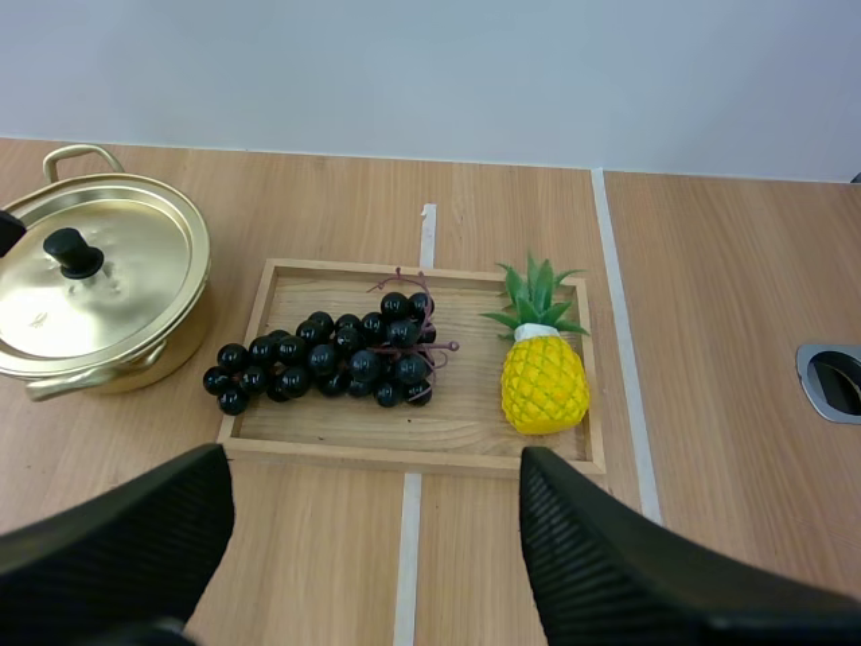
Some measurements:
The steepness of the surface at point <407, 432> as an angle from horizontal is 1°.
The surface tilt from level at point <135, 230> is 12°.
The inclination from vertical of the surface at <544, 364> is 79°.
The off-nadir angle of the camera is 30°.
